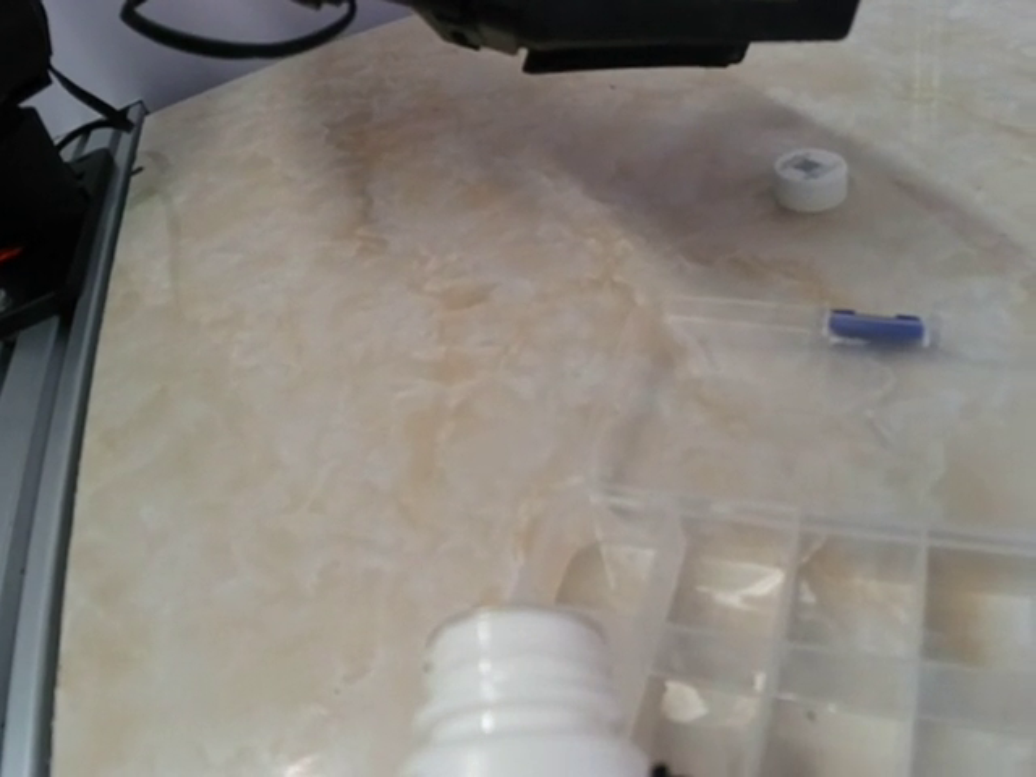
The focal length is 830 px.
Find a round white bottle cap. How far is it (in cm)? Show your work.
Pixel: (811, 177)
Opposite edges: (776, 181), (847, 181)
Size in pixels = 847 - 776 = 71 px
Real size ~ 2.4 cm
Distance from the camera = focal length * real size / size in pixels = 830 * 2.4 / 71 = 28.1 cm
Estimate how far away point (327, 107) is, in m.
0.46
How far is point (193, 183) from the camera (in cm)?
41.8
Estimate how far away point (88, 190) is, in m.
0.42
